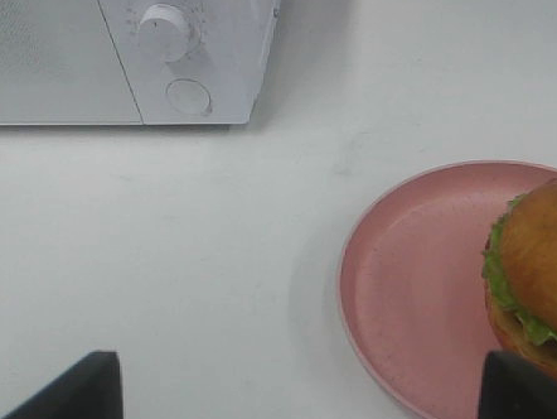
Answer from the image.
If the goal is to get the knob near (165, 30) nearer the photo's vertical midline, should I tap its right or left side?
left
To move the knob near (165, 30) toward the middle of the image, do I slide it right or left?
right
